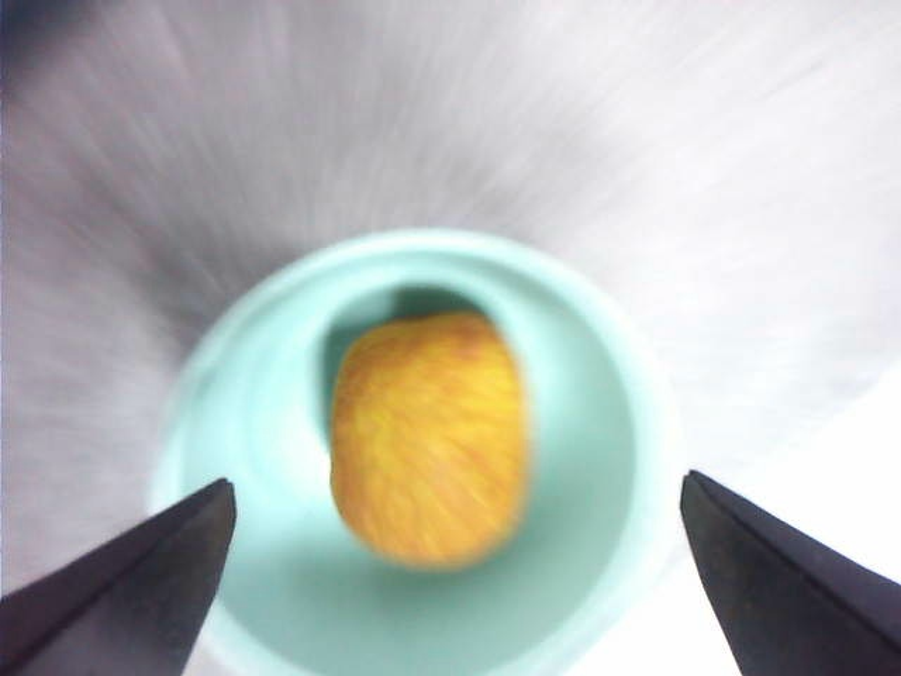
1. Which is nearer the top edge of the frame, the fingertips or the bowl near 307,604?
The fingertips
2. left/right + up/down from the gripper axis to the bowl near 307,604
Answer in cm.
Left: 4.5 centimetres, down: 6.5 centimetres
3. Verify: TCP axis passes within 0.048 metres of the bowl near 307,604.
No
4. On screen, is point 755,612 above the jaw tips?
No
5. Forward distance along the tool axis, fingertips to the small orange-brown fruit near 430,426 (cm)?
About 4.5 centimetres
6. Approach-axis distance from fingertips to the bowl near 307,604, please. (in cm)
About 4.0 centimetres
